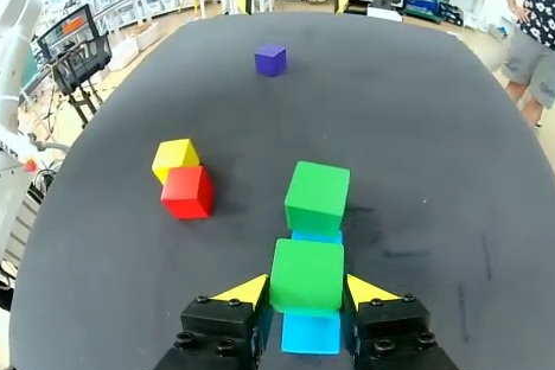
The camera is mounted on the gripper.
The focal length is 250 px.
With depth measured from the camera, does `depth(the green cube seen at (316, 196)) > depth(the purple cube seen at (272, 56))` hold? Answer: no
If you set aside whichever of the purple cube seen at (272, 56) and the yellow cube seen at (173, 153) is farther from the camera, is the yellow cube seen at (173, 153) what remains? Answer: yes
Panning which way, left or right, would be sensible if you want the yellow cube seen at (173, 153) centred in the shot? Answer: left
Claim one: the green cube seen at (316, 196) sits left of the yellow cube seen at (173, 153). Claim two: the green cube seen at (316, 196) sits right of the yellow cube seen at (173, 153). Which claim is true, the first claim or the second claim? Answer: the second claim
